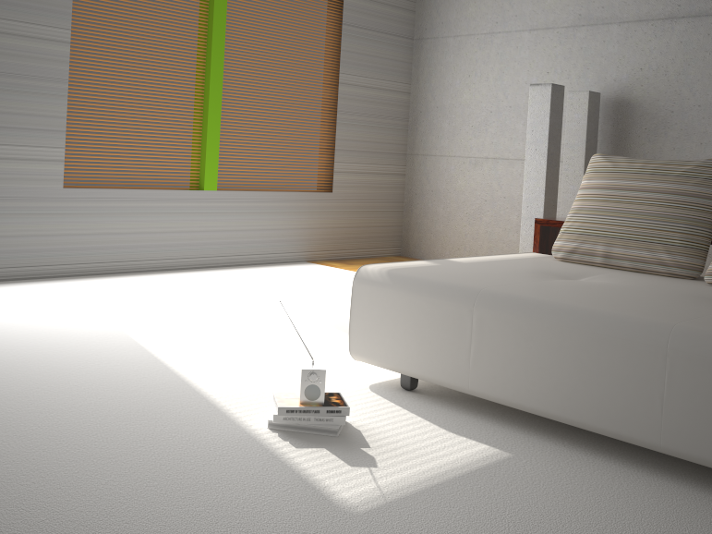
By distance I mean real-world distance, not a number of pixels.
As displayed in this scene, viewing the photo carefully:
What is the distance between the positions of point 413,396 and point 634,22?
469 centimetres

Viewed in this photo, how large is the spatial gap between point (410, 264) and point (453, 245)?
176 inches

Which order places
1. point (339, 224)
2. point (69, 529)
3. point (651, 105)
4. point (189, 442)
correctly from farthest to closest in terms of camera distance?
point (339, 224)
point (651, 105)
point (189, 442)
point (69, 529)

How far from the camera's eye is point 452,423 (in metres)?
3.28

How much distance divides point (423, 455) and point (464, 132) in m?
5.66

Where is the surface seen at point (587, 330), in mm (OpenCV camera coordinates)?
(819, 219, 2969)

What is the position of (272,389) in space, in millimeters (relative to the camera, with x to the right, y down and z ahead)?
(-357, 520, 3562)

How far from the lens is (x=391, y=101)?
8.37 metres

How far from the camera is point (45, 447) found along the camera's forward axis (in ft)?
8.93

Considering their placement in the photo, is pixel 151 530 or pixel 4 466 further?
pixel 4 466

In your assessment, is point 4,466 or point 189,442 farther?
point 189,442

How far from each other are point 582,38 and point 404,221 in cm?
265

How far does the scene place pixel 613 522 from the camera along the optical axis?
2484 millimetres

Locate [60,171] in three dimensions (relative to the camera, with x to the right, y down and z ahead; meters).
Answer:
(-2.17, -0.70, 5.89)

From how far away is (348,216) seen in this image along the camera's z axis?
321 inches

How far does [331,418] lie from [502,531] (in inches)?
33.9

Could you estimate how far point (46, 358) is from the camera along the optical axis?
3806 millimetres

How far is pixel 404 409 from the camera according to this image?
11.2 ft

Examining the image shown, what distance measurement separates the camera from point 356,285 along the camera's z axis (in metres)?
3.74

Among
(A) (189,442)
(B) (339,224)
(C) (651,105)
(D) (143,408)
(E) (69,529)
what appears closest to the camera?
(E) (69,529)

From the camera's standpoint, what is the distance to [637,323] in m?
2.87

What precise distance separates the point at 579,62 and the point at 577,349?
488 centimetres

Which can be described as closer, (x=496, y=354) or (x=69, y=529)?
(x=69, y=529)
